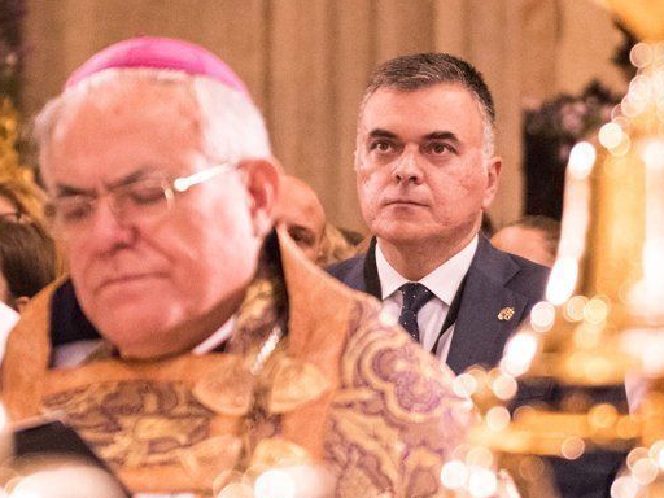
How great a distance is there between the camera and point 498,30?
710 inches

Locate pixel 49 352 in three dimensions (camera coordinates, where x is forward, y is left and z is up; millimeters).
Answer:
(6805, 449, -164)

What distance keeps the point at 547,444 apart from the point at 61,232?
6.27 ft

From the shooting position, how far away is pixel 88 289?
6.15 metres

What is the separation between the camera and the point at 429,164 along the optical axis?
974cm

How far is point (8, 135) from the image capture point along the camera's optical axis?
51.2 feet

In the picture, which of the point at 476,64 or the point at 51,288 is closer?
the point at 51,288

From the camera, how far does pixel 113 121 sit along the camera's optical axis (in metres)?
6.28

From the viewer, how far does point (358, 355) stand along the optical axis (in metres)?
6.65

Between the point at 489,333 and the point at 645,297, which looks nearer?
the point at 645,297

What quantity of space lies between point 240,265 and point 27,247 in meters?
5.31

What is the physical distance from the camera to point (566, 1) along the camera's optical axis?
80.6ft

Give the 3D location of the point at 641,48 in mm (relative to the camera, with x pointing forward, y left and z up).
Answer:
(4612, -334, 217)

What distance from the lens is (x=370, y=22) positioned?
58.8 feet

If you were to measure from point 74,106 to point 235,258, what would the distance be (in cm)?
33

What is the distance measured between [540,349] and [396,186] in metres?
5.19

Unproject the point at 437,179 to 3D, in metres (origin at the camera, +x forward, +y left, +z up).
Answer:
(9.74, -0.24, 0.16)

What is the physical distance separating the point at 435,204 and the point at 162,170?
3573 mm

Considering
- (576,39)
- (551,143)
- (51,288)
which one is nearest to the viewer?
(51,288)

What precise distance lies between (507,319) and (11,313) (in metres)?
1.82

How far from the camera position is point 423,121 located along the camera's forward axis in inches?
387

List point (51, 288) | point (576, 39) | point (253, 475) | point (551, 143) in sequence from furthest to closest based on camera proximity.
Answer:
point (576, 39) > point (551, 143) > point (51, 288) > point (253, 475)

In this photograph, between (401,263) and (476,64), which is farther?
(476,64)
